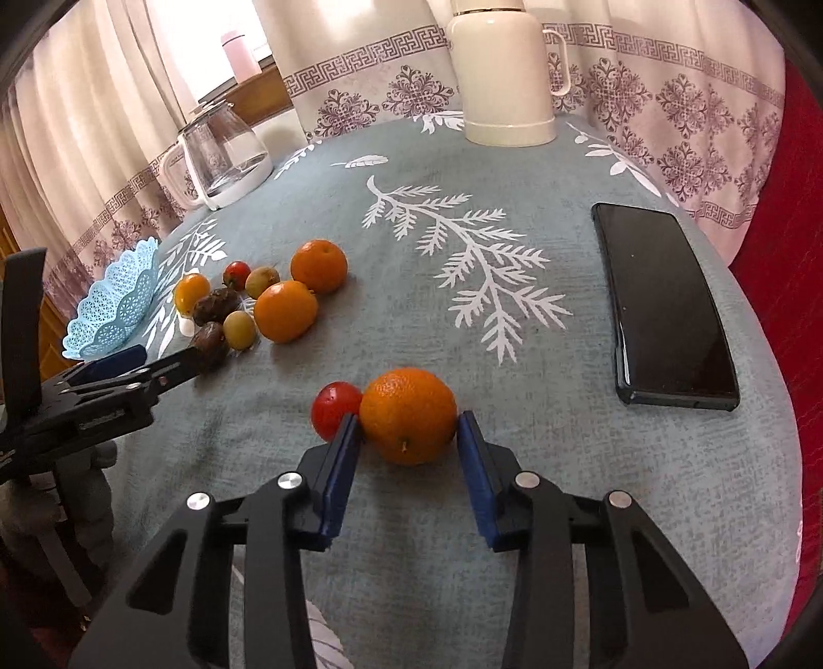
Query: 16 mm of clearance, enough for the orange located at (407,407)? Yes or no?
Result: no
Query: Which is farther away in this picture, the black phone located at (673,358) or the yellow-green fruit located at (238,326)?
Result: the yellow-green fruit
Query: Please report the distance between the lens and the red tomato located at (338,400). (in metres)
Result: 0.129 m
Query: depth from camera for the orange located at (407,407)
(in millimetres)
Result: 107 mm
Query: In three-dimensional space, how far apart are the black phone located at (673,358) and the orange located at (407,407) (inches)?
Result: 5.1 in
